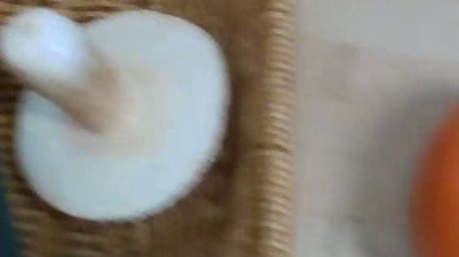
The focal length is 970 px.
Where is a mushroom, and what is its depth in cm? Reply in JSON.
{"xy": [120, 123], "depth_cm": 31.8}
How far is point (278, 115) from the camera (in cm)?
28.7
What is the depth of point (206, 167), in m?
0.329
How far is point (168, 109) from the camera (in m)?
0.316
